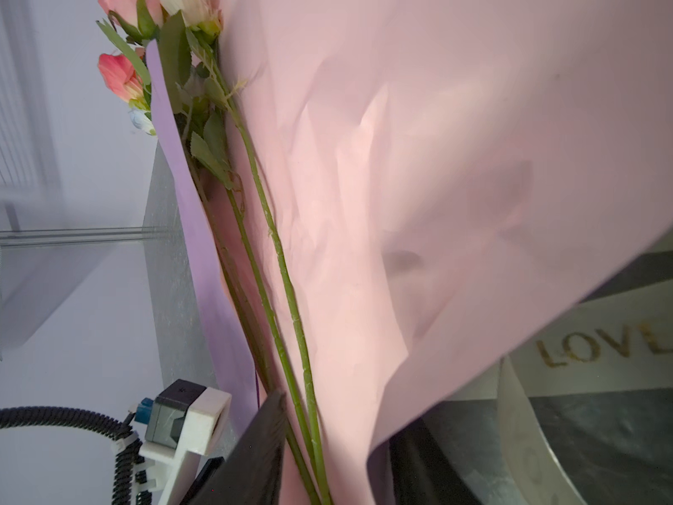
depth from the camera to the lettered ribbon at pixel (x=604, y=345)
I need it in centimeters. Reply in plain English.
Seen from the camera, the lettered ribbon at pixel (x=604, y=345) lies at a depth of 8.9 centimeters.
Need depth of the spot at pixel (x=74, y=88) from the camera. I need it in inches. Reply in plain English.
The spot at pixel (x=74, y=88) lies at roughly 18.4 inches from the camera.
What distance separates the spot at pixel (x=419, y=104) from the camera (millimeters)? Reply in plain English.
The distance from the camera to the spot at pixel (x=419, y=104) is 127 millimeters.
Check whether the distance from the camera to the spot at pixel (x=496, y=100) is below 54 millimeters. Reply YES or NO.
NO.
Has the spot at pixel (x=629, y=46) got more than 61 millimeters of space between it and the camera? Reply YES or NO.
YES.
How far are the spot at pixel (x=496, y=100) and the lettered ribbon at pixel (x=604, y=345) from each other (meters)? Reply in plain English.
From the spot at pixel (x=496, y=100) to the lettered ribbon at pixel (x=604, y=345) it is 0.084 meters.
